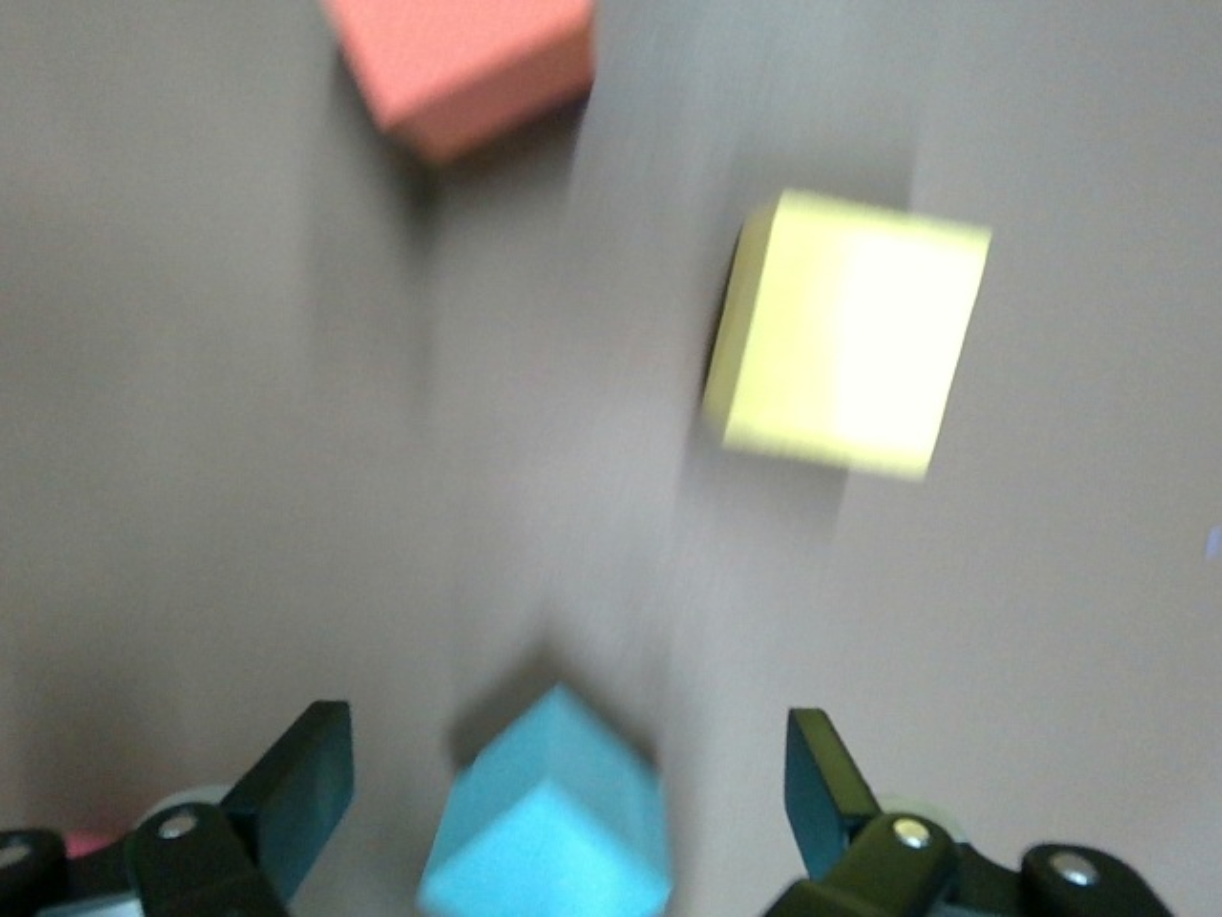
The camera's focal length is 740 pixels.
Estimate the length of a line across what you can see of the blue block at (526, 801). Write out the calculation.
Physical span: about 8.3 cm
Opposite edges: (447, 801), (663, 801)
Apparent span = 663 - 447 = 216 px
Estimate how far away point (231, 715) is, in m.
0.29
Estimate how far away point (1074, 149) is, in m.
0.25
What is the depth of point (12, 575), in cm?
27.9
